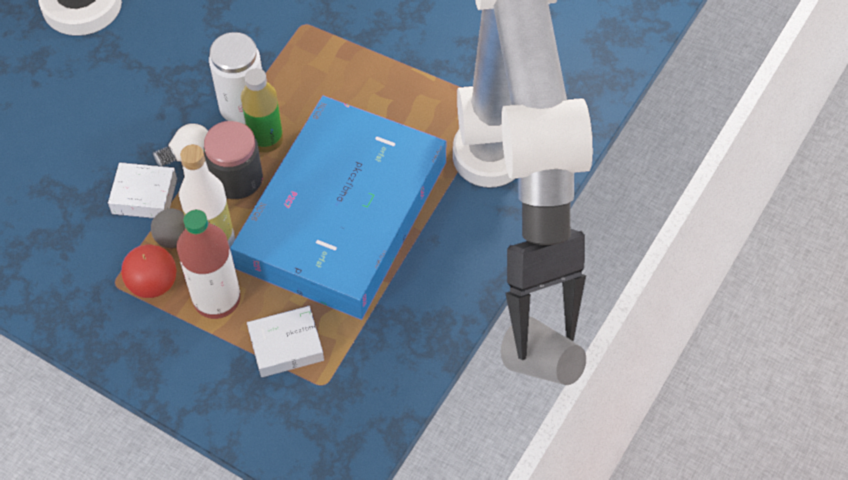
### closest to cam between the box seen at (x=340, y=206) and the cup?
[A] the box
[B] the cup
[B]

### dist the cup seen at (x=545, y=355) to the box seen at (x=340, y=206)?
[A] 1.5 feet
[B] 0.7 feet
[A]

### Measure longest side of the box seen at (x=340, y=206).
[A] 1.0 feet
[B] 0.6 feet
[A]

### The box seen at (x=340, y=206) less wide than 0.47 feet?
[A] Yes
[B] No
[B]

